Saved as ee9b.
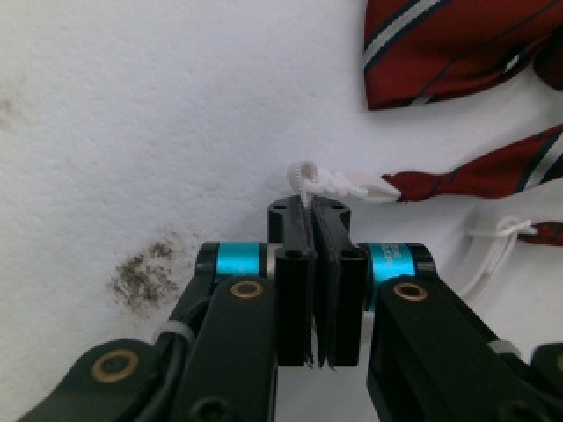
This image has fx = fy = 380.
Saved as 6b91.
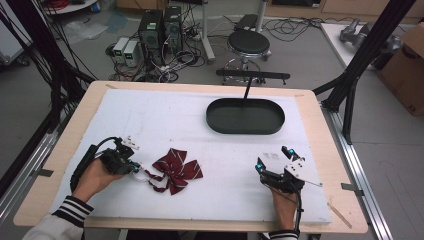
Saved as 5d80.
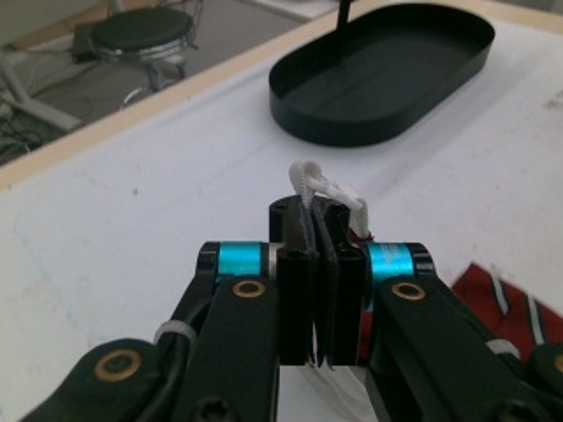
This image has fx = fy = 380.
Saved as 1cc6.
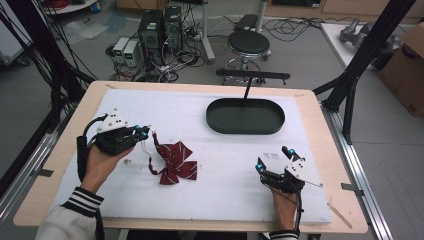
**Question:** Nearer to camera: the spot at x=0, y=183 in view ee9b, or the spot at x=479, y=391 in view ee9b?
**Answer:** spot at x=479, y=391 in view ee9b

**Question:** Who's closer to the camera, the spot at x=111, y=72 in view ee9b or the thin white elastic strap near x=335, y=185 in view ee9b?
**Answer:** thin white elastic strap near x=335, y=185 in view ee9b

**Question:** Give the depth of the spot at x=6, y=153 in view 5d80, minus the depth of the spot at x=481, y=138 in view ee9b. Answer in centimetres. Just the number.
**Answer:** 128.8

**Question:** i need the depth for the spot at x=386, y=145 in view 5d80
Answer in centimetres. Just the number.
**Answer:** 35.3

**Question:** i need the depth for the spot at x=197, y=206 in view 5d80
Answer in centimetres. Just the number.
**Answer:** 31.3

